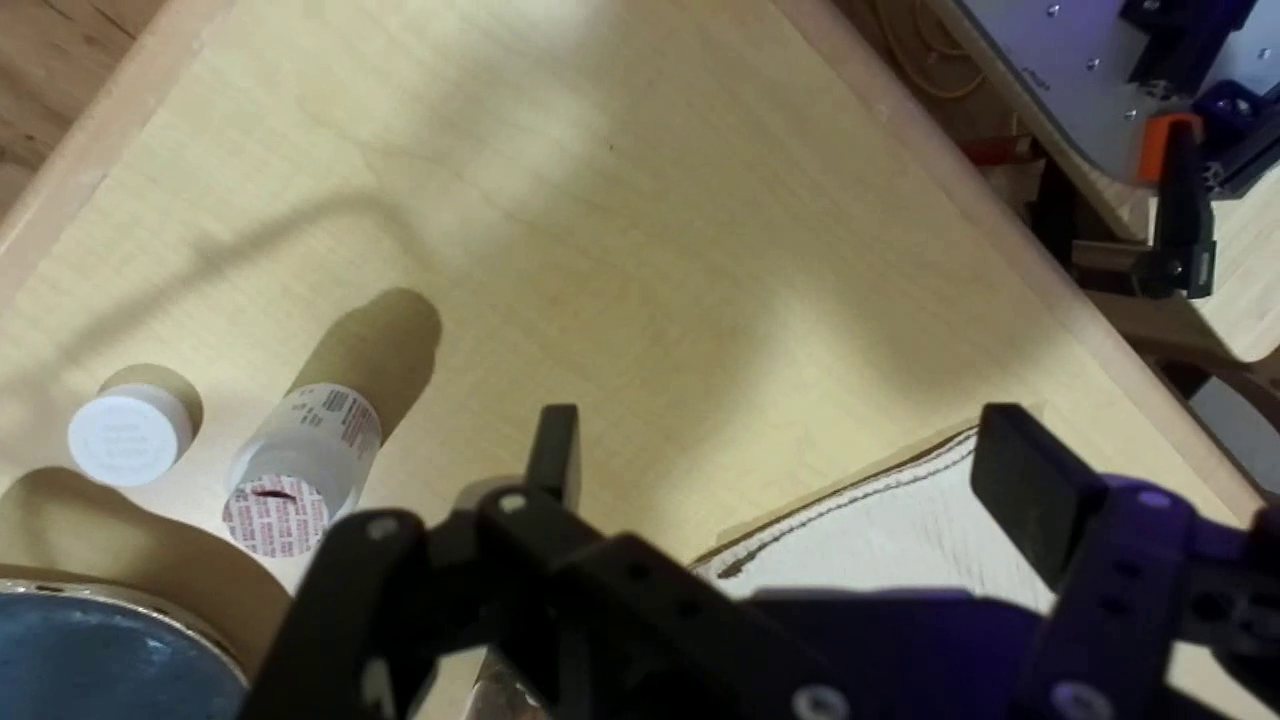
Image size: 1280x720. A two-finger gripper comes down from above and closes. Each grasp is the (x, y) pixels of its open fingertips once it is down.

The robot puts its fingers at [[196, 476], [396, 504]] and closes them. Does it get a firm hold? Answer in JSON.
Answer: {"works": true}

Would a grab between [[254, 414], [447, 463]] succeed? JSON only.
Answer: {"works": false, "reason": "slips"}

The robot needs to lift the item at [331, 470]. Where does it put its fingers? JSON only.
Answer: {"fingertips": [[254, 379], [365, 549]]}

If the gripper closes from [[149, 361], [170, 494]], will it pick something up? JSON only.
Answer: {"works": true}

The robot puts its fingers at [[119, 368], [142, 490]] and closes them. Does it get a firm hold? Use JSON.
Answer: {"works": true}

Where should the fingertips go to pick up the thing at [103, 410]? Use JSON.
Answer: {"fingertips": [[79, 377], [192, 479]]}

